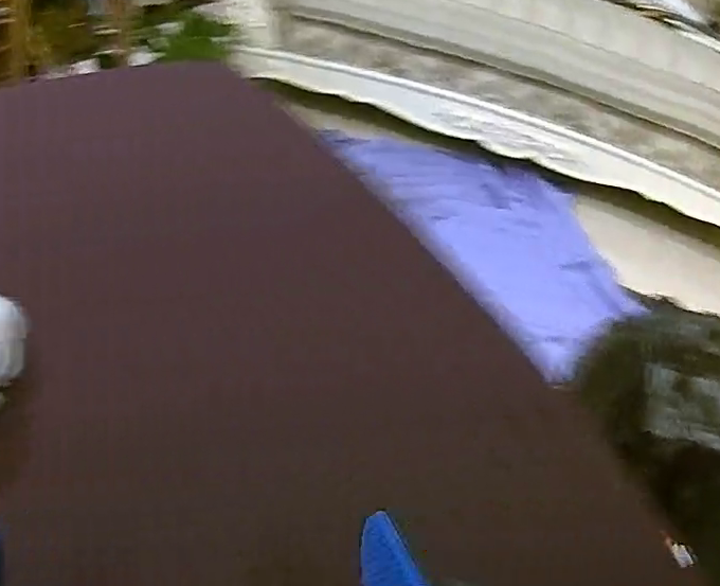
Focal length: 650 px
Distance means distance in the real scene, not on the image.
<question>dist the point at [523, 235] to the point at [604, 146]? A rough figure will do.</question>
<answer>0.3m</answer>
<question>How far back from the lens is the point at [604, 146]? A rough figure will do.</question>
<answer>1.5m</answer>
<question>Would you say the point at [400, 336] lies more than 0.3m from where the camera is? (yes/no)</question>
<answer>no</answer>
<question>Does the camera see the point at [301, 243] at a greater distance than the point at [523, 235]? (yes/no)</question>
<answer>no</answer>
